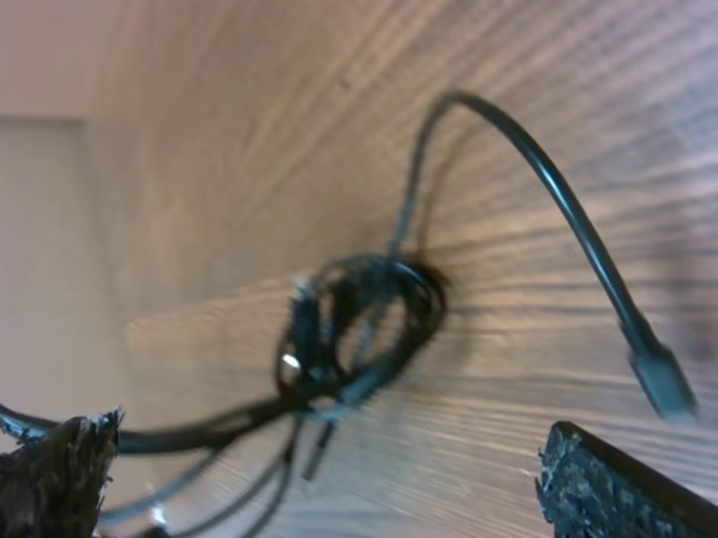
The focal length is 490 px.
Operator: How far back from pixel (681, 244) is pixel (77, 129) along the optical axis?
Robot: Pixel (77, 129) is 72.7 centimeters farther back.
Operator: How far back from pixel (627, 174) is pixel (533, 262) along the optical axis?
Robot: Pixel (533, 262) is 3.4 centimeters farther back.
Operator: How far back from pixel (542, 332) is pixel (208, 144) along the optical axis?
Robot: Pixel (208, 144) is 22.9 centimeters farther back.
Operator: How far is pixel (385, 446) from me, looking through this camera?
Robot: Estimated at 30.6 centimeters.
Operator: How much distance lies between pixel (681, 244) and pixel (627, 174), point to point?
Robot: It comes to 2.9 centimeters.
